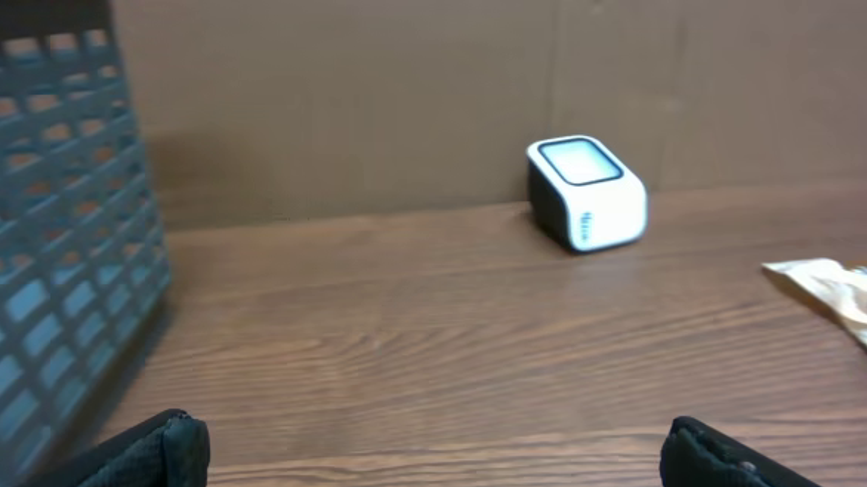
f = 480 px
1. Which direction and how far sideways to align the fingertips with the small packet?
32.2 centimetres right
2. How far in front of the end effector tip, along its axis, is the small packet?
24.5 centimetres
